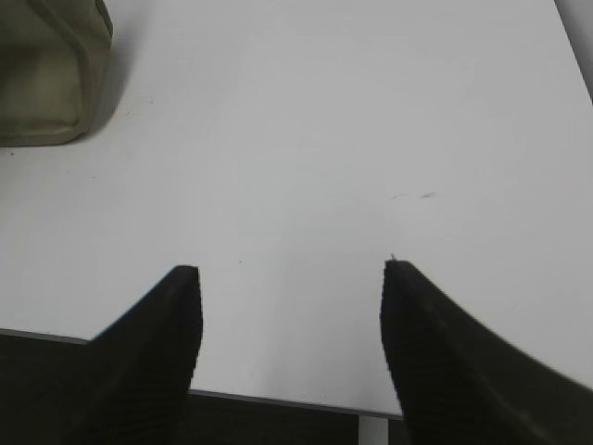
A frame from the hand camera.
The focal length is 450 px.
- What advance is still needed to bring the fingertips level with the bag @ (x=54, y=41)?
- Around 11.3 inches
- State the up/down offset of the bag @ (x=54, y=41) from the gripper's pointing line in the gripper frame.
- 1.6 inches up
- By how much, and which way, is the bag @ (x=54, y=41) off to the side of the gripper?
- 7.2 inches to the left
